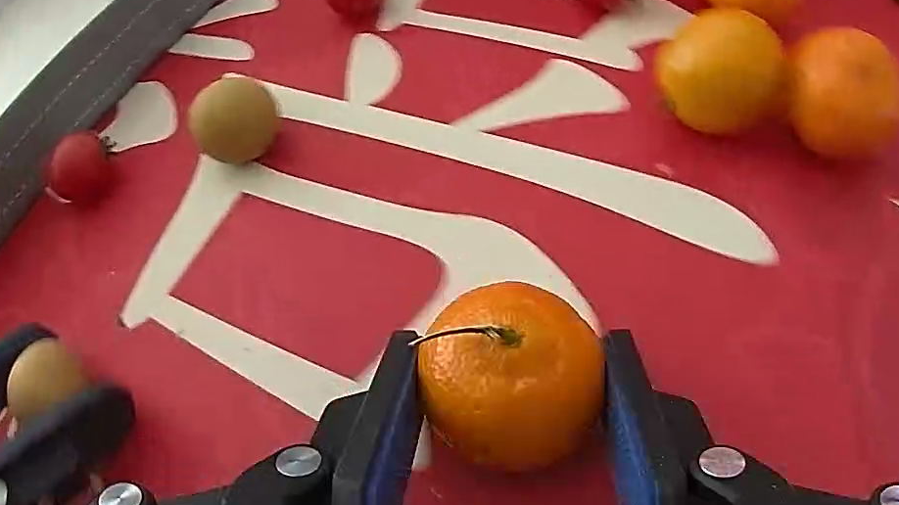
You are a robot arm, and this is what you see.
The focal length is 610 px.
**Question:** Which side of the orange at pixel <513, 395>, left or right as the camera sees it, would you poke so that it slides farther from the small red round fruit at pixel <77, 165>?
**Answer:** left

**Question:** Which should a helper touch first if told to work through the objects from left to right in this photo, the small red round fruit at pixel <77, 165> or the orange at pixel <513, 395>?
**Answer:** the small red round fruit

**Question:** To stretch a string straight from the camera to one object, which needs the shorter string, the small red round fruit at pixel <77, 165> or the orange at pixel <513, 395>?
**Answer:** the orange

